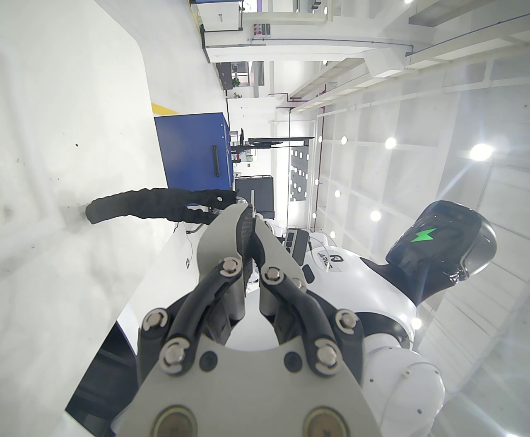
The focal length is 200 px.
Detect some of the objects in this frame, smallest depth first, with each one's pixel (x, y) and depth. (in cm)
white humanoid robot: [304, 336], 6.4 cm
blue metal cabinet: [196, 153], 88.3 cm

